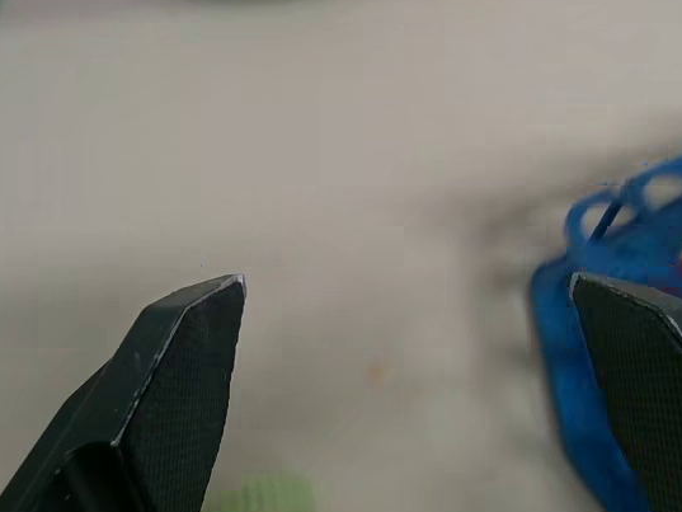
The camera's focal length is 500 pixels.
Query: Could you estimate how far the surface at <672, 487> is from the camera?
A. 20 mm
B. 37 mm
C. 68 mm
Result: C.
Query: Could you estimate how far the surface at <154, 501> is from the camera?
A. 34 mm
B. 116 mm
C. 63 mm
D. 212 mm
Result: C.
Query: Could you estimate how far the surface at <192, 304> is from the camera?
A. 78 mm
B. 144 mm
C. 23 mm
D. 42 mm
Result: A.
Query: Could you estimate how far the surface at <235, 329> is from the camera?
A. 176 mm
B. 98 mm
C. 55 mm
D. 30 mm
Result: B.
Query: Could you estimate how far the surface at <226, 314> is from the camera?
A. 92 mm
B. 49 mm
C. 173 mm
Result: A.
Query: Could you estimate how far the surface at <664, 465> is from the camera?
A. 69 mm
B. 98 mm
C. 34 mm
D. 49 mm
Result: A.
